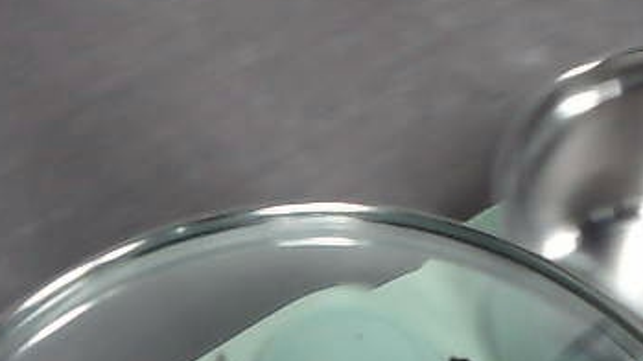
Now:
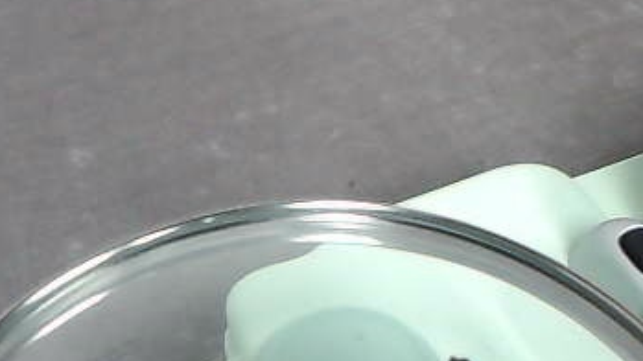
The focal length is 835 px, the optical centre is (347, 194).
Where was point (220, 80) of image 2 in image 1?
out of view
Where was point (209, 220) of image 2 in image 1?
moved
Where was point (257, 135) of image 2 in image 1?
[45, 254]
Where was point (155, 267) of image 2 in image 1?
moved
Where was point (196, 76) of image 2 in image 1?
out of view
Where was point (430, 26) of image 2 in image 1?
[229, 79]
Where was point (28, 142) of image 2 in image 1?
out of view
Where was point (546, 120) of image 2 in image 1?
[369, 174]
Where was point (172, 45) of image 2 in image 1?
out of view
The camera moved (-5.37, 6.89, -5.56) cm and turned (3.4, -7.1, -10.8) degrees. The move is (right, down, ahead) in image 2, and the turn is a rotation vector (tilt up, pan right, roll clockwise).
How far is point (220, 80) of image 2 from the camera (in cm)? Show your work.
Match in image 1: out of view, so can't triangulate
Depth ≈ 54.3 cm
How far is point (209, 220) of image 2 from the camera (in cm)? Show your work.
Match in image 1: it moved, so can't triangulate
Depth ≈ 19.0 cm
